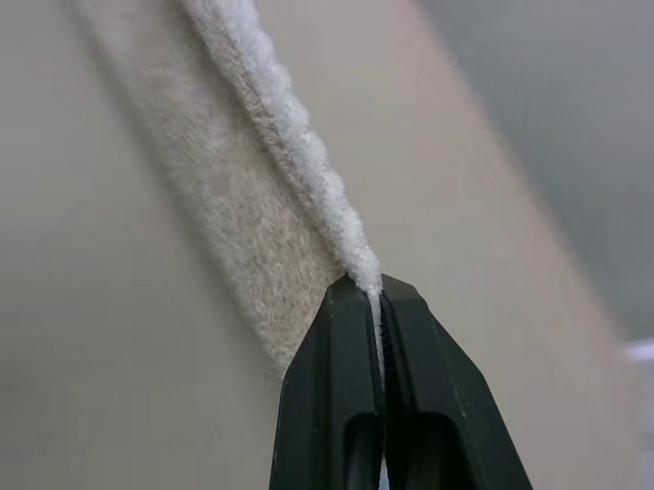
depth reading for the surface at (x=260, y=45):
4 inches.
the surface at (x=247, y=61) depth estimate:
4 inches.
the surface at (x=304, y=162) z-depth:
4 inches.
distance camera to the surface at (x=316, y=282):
4 inches.
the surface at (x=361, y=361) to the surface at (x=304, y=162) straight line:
2 inches.
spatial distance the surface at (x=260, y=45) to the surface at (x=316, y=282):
2 inches.
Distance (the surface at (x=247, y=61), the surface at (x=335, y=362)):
3 inches.
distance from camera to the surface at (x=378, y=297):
3 inches.
